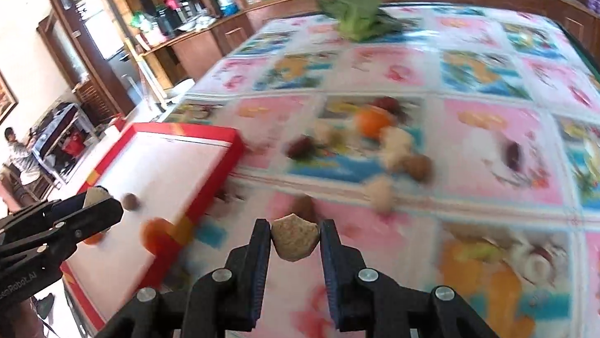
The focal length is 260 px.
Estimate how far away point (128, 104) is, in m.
3.077
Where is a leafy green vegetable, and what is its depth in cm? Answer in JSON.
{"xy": [356, 6], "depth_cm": 37.0}
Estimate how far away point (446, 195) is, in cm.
17.2
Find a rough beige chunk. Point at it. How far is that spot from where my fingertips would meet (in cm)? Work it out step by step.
Where the fingertips would meet: at (296, 230), depth ≈ 12.9 cm
Rough beige chunk: at (296, 236), depth ≈ 11.6 cm
Ahead = object depth - fingertip depth = 11.6 - 12.9 = -1.3 cm
Right of the fingertips ≈ 0.0 cm
Down from the fingertips ≈ -0.1 cm
Total distance = sqrt(ahead^2 + right^2 + down^2) = sqrt((-1.3)^2 + 0.0^2 + (-0.1)^2) = 1.3 cm
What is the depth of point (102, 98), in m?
2.888
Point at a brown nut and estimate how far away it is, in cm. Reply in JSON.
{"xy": [418, 165], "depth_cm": 18.0}
